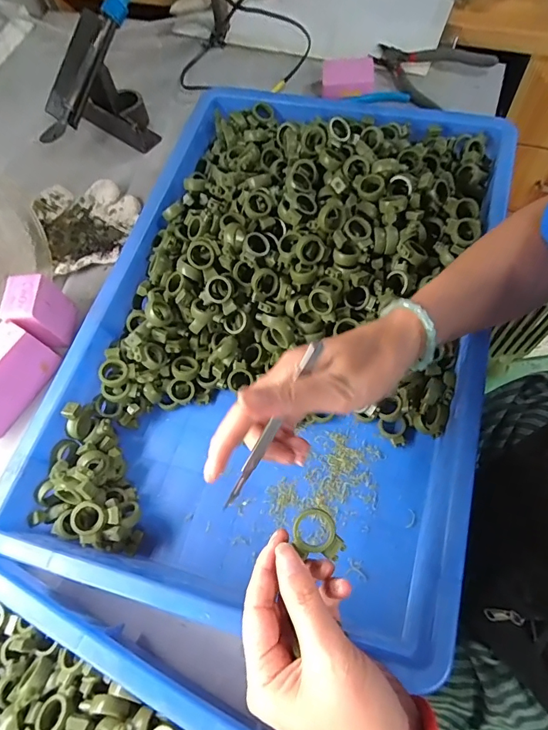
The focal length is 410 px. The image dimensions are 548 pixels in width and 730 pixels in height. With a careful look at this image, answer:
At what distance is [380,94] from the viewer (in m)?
0.620

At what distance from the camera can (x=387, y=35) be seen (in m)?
0.746

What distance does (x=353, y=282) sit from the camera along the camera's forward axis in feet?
1.297

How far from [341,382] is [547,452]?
0.968ft

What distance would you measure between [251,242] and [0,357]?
0.273 m

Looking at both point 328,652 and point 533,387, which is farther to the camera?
point 533,387

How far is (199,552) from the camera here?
372mm

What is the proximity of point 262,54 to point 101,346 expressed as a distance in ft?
1.982

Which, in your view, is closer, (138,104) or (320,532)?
(320,532)

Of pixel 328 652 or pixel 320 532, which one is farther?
pixel 320 532

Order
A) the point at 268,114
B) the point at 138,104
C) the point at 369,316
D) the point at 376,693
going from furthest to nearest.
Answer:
the point at 138,104 → the point at 268,114 → the point at 369,316 → the point at 376,693

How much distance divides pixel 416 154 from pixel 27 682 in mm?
586

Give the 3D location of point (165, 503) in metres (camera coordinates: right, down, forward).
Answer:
(-0.103, 0.139, 0.399)

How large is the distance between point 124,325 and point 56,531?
8.06 inches

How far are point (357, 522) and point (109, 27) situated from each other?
2.239 feet

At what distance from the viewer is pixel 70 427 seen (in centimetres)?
38.5

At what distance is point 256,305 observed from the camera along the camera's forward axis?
1.380 feet

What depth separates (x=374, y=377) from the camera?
0.253m

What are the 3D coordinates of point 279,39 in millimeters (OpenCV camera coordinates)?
(14, -505, 695)

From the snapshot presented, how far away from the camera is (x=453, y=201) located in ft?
1.378

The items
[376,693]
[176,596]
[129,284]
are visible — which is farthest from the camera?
[129,284]

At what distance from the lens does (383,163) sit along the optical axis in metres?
0.414

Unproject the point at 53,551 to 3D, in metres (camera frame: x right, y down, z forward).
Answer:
(-0.171, 0.149, 0.324)
